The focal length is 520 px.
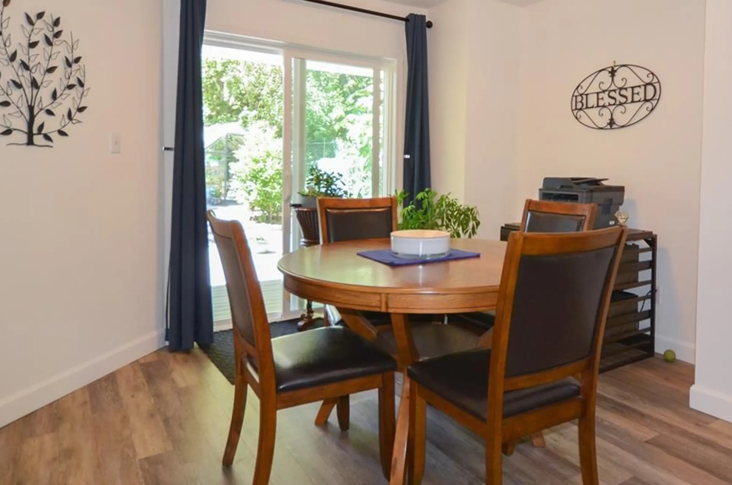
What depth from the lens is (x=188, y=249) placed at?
3.27 metres

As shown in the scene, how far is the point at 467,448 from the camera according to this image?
2.15 meters

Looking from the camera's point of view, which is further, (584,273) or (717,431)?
(717,431)

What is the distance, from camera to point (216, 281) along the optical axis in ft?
12.5

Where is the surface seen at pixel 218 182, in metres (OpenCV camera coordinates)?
(-0.99, -0.43, 3.66)

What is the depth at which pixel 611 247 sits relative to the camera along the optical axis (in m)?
1.43

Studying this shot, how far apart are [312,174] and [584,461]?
284 cm

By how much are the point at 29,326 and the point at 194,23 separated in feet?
6.05

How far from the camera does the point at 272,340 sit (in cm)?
195

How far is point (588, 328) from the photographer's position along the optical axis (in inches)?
59.2

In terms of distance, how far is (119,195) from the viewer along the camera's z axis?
3046 millimetres

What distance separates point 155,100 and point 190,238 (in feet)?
2.84

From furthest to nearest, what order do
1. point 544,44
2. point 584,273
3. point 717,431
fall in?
point 544,44 > point 717,431 > point 584,273

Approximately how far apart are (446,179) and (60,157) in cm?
251

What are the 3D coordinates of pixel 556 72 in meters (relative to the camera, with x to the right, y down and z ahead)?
(1.44, -1.29, 3.63)

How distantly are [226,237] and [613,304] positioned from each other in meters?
2.28

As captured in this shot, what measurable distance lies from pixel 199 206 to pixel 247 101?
880 mm

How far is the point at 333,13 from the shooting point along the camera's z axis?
3777mm

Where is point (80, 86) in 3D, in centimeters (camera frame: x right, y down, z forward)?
(-142, -80, 272)

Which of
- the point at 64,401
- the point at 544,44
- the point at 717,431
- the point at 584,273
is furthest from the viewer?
the point at 544,44

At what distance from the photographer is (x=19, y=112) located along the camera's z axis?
2448 mm

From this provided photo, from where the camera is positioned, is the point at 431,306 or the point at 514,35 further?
the point at 514,35

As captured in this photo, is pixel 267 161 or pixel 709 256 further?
pixel 267 161
